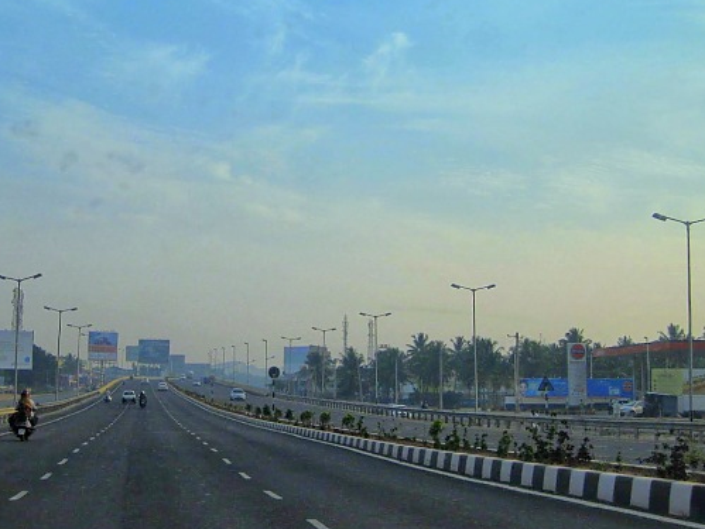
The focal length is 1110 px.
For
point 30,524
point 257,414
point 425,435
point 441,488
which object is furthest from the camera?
point 257,414

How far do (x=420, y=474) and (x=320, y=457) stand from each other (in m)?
7.58

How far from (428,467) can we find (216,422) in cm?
4160

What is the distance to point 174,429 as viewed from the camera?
56896mm

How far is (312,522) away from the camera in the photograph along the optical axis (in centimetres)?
1579

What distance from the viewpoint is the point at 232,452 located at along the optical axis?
35.9 metres

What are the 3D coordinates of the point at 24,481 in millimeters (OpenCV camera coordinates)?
(-6811, 4530, 22870)

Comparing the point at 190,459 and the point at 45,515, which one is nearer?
the point at 45,515

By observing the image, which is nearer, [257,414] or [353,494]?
[353,494]

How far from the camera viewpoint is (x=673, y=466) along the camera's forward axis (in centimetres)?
2051

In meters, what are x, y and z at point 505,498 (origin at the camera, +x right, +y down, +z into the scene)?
(2.63, 4.06, 19.74)

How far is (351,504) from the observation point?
18582 millimetres

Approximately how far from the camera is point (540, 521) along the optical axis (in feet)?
52.4

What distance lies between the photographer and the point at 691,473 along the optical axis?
72.7ft

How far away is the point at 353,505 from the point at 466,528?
360 centimetres

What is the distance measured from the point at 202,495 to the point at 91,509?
317 cm

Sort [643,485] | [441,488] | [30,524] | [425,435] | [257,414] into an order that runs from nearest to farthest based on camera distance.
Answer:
[30,524]
[643,485]
[441,488]
[425,435]
[257,414]

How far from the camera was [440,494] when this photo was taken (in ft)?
67.5

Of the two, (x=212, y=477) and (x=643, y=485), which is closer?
(x=643, y=485)

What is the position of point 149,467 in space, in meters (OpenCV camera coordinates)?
(-5.17, 5.17, 28.16)

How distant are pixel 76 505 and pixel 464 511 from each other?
244 inches

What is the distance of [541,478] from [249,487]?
5802 millimetres

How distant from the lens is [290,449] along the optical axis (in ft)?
126
